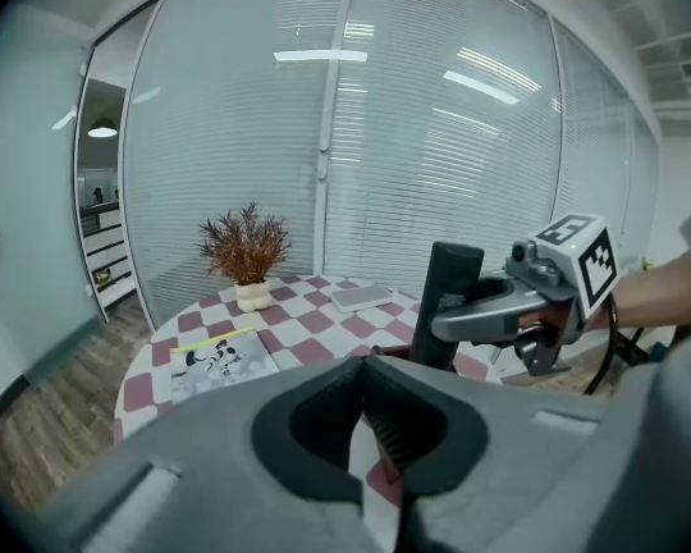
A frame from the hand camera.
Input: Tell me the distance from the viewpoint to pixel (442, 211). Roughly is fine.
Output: That's 0.66 metres.
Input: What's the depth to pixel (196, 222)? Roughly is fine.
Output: It's 0.69 metres away.
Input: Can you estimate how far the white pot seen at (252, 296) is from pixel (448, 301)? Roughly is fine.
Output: That's roughly 0.47 metres.
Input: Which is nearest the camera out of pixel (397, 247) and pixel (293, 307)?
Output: Pixel (293, 307) is nearer the lens.
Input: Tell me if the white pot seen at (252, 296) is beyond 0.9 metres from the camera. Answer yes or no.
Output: No
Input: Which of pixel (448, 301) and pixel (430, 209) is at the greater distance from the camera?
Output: pixel (430, 209)
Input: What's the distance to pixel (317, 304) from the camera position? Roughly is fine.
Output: 0.57 metres.
